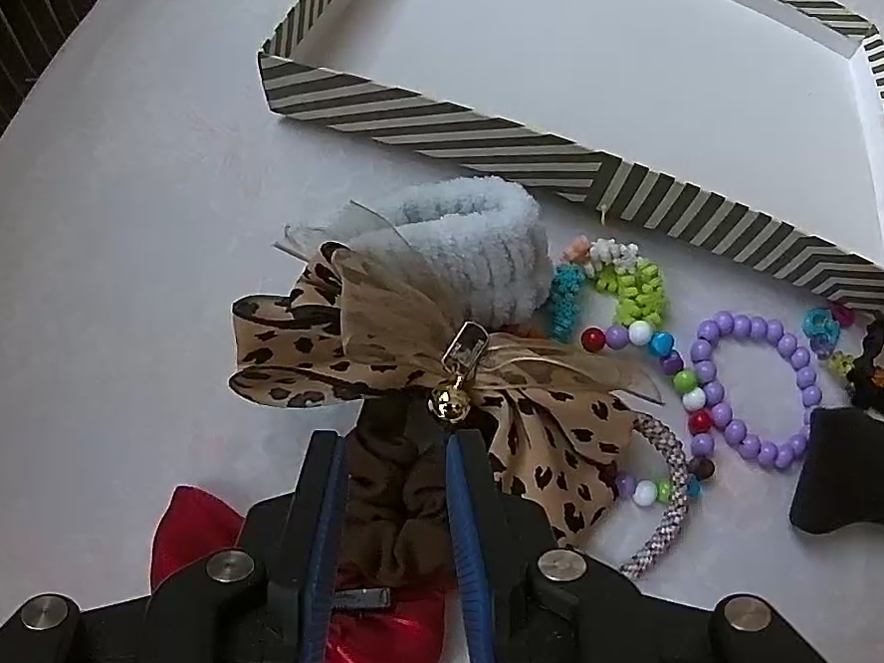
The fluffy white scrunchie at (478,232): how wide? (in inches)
2.2 in

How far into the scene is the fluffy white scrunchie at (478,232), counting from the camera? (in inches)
7.4 in

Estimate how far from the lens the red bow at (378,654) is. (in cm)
16.9 cm

